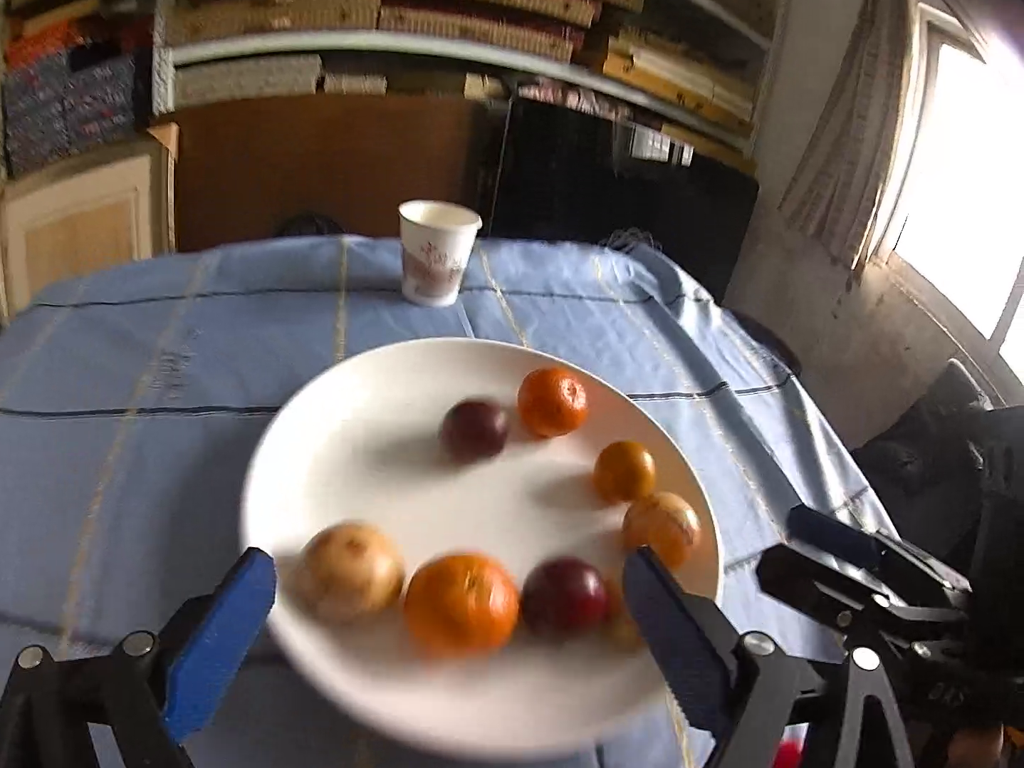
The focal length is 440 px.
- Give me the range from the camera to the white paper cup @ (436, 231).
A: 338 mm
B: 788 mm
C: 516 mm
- A
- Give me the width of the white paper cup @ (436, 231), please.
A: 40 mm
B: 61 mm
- B
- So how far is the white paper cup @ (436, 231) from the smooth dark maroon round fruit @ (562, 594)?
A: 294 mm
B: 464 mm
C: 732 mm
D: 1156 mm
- A
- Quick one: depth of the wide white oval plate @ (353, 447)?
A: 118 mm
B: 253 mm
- B
